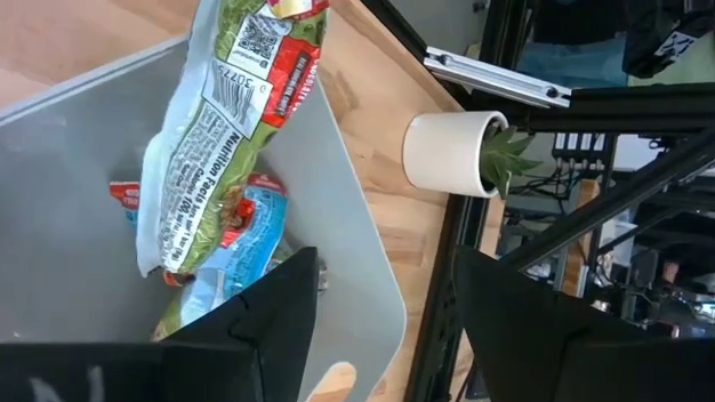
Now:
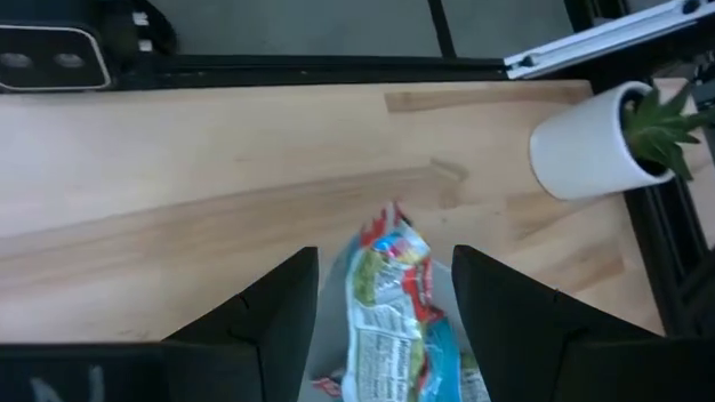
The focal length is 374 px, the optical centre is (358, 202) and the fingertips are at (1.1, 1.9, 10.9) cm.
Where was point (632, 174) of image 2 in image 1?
[471, 181]
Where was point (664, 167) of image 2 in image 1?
[493, 186]
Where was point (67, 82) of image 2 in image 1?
out of view
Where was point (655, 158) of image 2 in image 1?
[490, 176]
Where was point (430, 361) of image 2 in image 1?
[253, 219]
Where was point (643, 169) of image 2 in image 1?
[480, 181]
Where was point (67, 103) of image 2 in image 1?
out of view
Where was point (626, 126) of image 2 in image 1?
[484, 143]
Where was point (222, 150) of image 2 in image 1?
out of view
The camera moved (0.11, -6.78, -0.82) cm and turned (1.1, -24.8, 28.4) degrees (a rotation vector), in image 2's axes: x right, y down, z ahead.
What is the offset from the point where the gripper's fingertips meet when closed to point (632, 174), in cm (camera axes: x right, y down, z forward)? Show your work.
Match in image 1: (471, 181)
Lens distortion: small
With the camera's turn undone = (471, 181) rotated by (-1.1, 24.8, -28.4) degrees = (649, 73)
Disparity in y = 73 − 174 = -101 px
Pixels from centre = 73 − 202 = -129 px
Depth = (focal length × move down − pixels from centre × move ahead) ÷ disparity = (374 × (-6.78) − (-129) × (-0.82)) ÷ (-101) = (-2535.72 − 105.78) ÷ (-101) = -2641.5 ÷ (-101) = 26.2 cm
Right of the camera ≈ 19.5 cm
Down from the camera ≈ -2.0 cm
From the fingertips = (right, down, depth) − fingertips = (19.5, -2.0, 26.2) − (1.1, 1.9, 10.9) = (18.4, -3.9, 15.3) cm
Between the fingers? no
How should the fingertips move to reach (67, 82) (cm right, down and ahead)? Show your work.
Match in image 1: out of view, so can't triangulate
Depth by eye ≈ 17.2 cm
Right of the camera ≈ -13.6 cm
Down from the camera ≈ -5.6 cm
From the fingertips = (right, down, depth) − fingertips = (-13.6, -5.6, 17.2) − (1.1, 1.9, 10.9) = (-14.7, -7.5, 6.3) cm
Between the fingers? no
